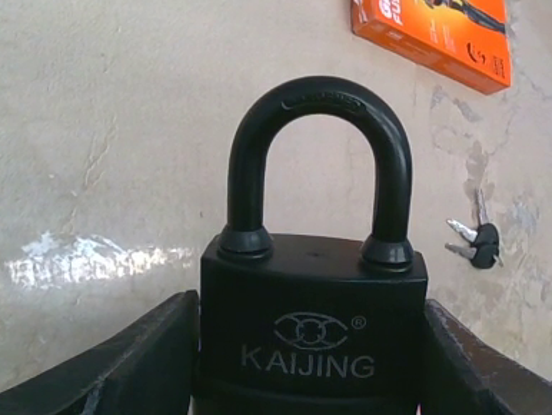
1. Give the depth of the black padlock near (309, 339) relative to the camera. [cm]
12.1 cm
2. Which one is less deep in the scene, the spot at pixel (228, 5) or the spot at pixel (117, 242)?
the spot at pixel (117, 242)
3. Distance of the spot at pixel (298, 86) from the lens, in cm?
11.9 cm
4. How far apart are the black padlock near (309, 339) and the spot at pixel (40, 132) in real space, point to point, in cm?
19.2 cm
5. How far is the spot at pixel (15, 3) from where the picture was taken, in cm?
26.8 cm
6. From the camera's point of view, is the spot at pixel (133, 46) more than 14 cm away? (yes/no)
yes
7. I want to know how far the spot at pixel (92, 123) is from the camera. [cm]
27.8 cm
